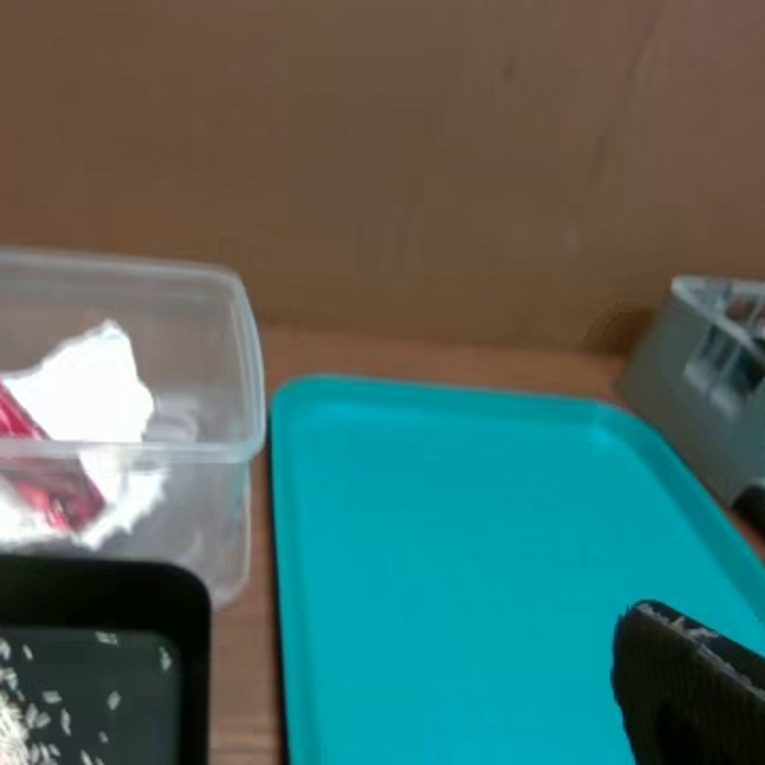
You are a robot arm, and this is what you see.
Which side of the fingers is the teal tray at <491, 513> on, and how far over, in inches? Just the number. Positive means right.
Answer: +5.2
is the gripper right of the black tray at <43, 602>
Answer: yes
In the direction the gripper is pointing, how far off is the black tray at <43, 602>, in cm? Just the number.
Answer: 17.7
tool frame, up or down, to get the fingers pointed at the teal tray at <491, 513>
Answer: down
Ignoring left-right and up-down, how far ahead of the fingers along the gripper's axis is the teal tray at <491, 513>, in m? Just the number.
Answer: 0.294
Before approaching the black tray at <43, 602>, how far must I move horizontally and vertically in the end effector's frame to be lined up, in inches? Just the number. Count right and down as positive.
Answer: (-4.6, +6.5)
